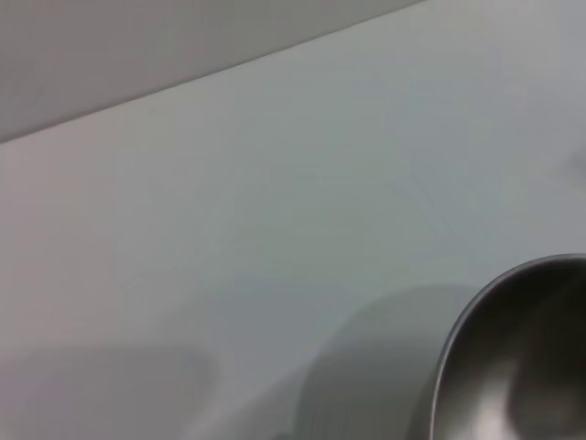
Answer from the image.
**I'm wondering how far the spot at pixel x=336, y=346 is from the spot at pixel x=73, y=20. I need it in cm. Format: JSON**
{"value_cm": 24.1}

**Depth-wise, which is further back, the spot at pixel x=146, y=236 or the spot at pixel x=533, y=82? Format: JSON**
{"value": "spot at pixel x=533, y=82"}

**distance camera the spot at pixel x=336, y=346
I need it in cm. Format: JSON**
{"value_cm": 31.8}

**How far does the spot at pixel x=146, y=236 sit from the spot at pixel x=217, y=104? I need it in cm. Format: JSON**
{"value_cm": 12.7}

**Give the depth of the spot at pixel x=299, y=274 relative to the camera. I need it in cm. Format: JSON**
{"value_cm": 34.1}

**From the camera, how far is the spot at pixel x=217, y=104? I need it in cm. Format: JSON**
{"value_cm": 41.5}

